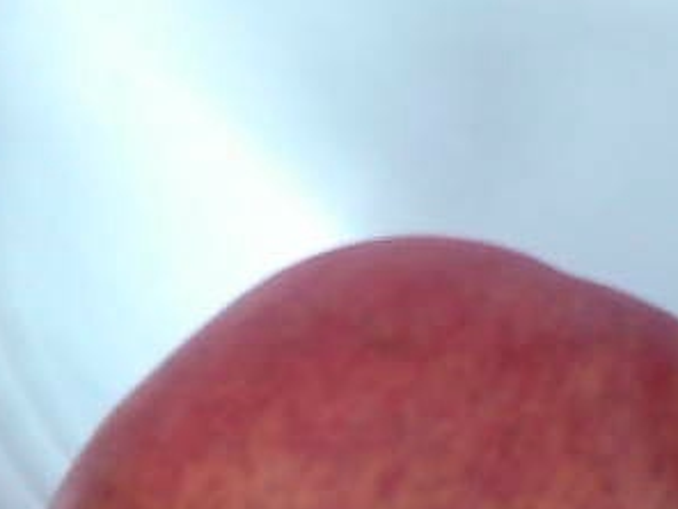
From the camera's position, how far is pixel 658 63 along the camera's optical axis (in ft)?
0.573

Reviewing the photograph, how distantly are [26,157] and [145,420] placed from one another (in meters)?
0.133

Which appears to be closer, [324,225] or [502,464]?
[502,464]

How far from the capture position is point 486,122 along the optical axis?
18.4 cm

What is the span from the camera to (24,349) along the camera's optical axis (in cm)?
21.1

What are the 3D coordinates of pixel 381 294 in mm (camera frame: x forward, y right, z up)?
(84, 3, -3)

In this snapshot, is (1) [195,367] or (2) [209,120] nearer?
(1) [195,367]

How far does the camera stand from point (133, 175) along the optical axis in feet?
0.662

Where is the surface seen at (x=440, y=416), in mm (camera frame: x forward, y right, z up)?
(75, 7, -12)

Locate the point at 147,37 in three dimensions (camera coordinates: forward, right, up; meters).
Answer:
(0.197, -0.035, 0.040)

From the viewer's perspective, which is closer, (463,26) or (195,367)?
(195,367)

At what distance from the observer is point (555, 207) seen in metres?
0.183

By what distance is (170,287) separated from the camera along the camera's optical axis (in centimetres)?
20.6

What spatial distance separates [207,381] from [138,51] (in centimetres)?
12.8

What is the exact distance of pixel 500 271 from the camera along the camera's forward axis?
0.089 metres

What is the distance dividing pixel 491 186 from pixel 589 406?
11.2 cm

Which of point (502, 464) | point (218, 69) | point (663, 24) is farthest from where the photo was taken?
point (218, 69)

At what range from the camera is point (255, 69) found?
193mm

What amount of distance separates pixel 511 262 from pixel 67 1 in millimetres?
135

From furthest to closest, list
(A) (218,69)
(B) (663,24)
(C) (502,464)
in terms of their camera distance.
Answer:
(A) (218,69) → (B) (663,24) → (C) (502,464)

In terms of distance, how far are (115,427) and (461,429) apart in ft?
0.099

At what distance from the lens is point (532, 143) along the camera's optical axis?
0.182 m
